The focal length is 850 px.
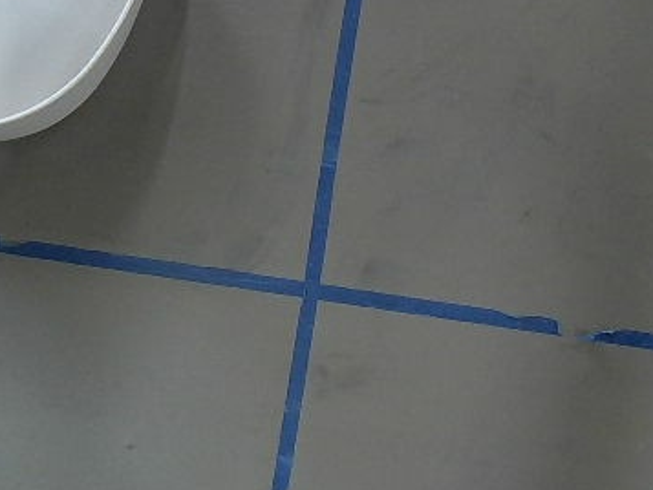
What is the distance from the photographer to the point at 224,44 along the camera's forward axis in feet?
1.68

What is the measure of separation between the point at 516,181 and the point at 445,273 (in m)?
0.07

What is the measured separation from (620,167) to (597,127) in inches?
1.13

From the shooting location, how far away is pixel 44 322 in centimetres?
50.1

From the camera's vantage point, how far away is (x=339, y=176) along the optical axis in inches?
20.27

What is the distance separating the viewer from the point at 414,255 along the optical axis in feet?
1.69

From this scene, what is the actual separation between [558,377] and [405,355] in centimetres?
9.5

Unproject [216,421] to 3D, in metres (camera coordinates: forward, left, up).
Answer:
(0.506, 0.066, -0.106)

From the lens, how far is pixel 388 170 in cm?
51.7

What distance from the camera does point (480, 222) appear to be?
519mm

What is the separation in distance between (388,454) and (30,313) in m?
0.23

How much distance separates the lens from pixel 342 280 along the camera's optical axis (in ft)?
1.68

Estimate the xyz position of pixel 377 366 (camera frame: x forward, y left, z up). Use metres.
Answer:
(0.513, -0.031, -0.074)

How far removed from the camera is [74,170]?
0.51m

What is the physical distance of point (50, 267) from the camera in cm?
50.2

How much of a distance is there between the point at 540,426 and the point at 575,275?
0.311ft

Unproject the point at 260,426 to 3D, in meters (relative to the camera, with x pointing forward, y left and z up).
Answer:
(0.507, 0.040, -0.110)

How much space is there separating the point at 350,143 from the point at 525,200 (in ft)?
0.37
